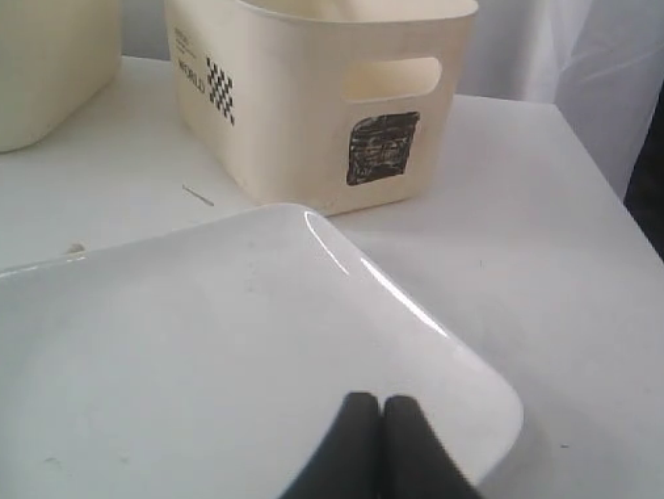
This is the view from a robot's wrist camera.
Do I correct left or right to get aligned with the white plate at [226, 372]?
The answer is left.

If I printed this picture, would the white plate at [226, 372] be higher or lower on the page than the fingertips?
In the picture, the white plate at [226, 372] appears higher than the fingertips.

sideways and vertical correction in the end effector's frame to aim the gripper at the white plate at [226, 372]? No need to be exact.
You'd move 0.08 m left and 0.10 m down.

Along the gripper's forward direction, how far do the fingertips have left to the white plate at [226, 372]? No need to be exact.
0.21 m forward.

